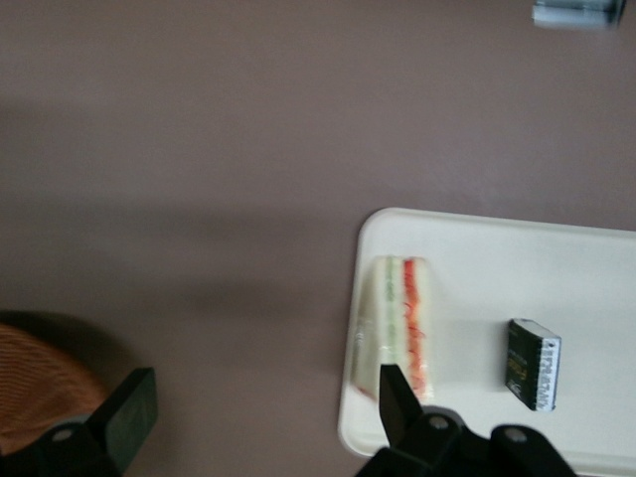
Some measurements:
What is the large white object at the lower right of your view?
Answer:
A white tray
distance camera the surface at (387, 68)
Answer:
around 37.2 cm
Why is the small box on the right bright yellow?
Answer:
The small box isn't yellow; it's dark, nearly black, with a whitish side.
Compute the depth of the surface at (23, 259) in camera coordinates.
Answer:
around 39.1 cm
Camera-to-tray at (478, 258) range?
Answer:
around 39.1 cm
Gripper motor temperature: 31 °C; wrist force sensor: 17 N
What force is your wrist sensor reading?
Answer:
My wrist force sensor reads 17 N.
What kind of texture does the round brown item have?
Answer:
It has a woven, ridged texture like wicker.
